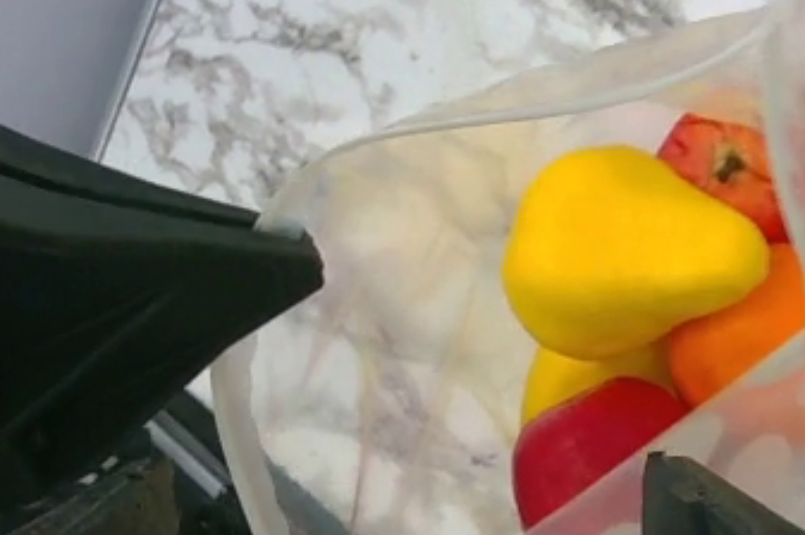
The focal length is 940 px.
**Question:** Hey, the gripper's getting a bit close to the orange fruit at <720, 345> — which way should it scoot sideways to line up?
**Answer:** right

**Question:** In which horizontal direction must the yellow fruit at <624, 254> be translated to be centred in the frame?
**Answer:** left

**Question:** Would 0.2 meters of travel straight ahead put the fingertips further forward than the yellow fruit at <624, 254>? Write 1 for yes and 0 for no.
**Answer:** 1

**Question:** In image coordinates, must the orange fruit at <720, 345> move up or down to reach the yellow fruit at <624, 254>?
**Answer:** up

